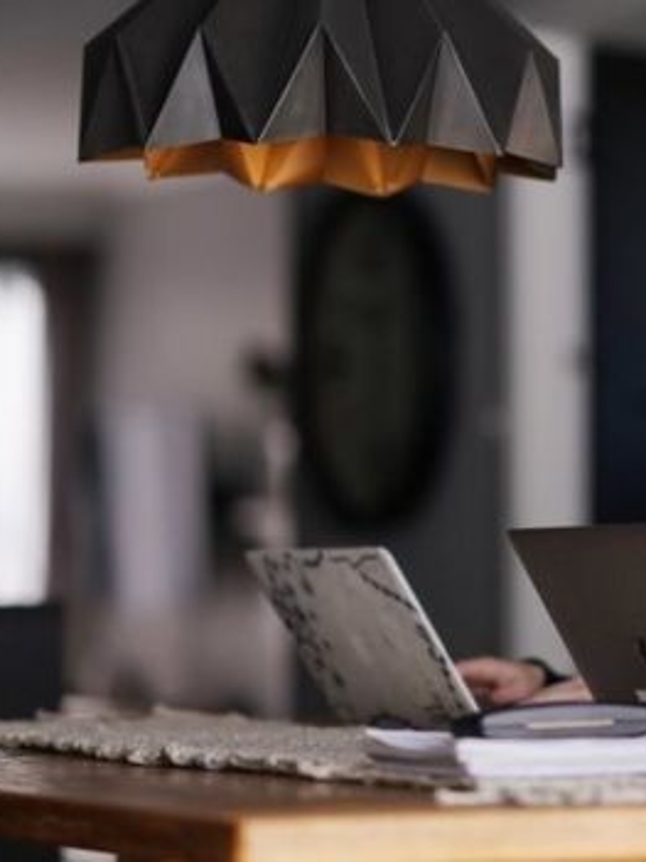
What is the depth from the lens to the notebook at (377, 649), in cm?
446.0
